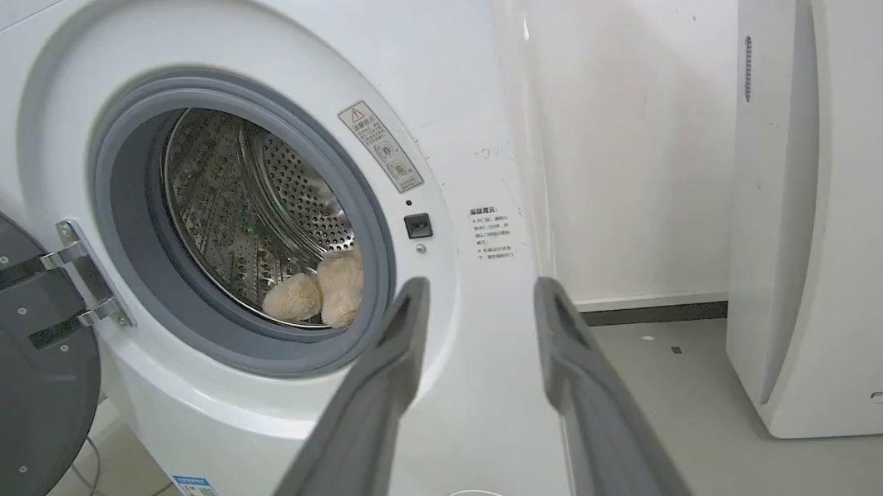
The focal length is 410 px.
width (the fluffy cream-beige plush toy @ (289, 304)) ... 8.1 cm
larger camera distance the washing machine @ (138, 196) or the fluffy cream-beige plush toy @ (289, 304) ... the fluffy cream-beige plush toy
